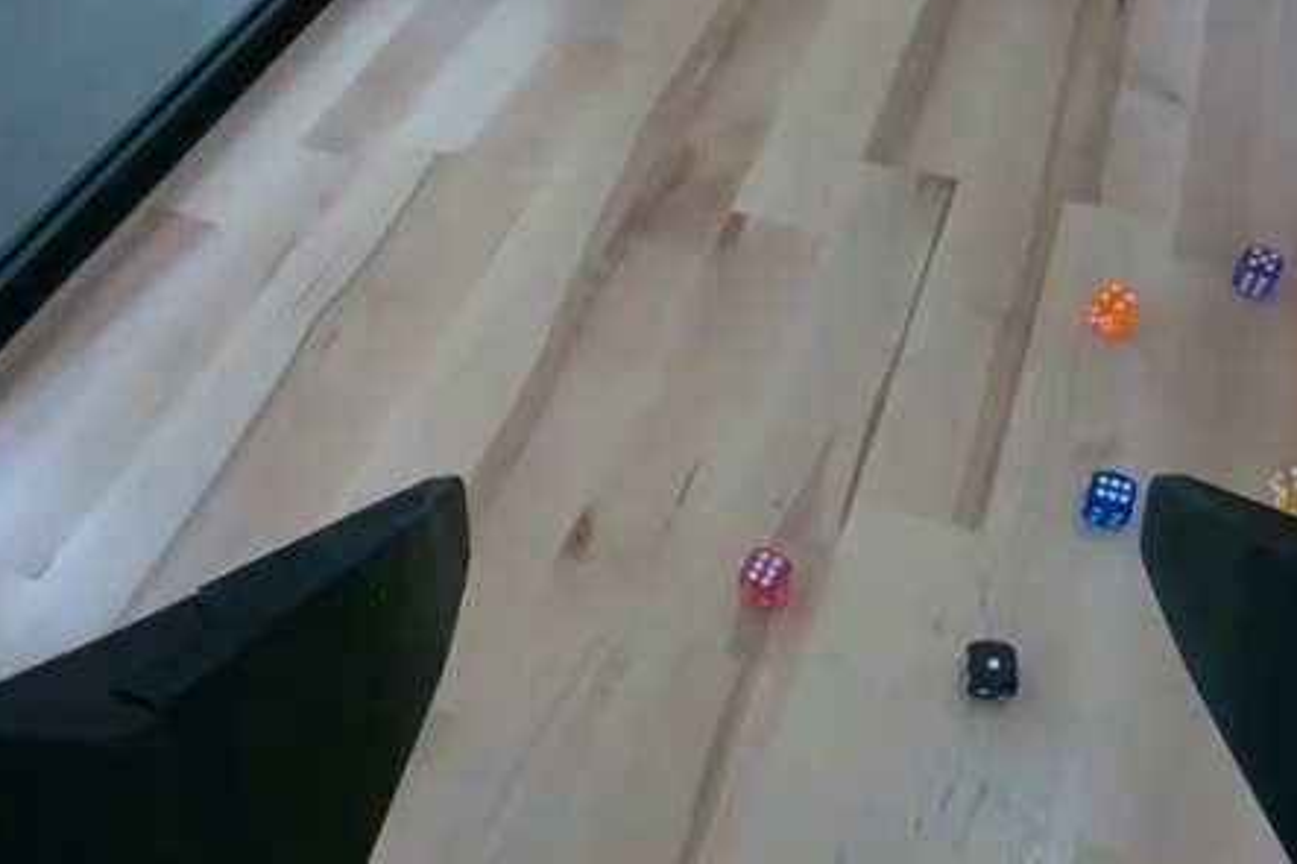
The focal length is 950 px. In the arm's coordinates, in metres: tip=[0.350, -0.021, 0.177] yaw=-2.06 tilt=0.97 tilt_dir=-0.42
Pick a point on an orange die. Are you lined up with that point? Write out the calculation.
Orange die: pixel (1111, 306)
Where the gripper would land, going straight down: (826, 809)
Offset right in the picture ≈ 0.113 m
Offset up in the picture ≈ 0.164 m
Picture right, in the arm's axes = (cos(yaw), sin(yaw)) = (cos(-2.06), sin(-2.06)) = (-0.470, -0.883)
Picture up, in the arm's axes = (-sin(yaw), cos(yaw)) = (0.883, -0.470)
Move = offset right × picture right + offset up × picture up = 0.113 × (-0.470, -0.883) + 0.164 × (0.883, -0.470) = (0.092, -0.177) m
Goal = tip + move = (0.350, -0.021) + (0.092, -0.177) = (0.442, -0.198) m
Length of the move = √(0.092² + (-0.177)²) = 0.199 m
Lined up (within 0.02 m)? 0.199 ≥ 0.02, so no
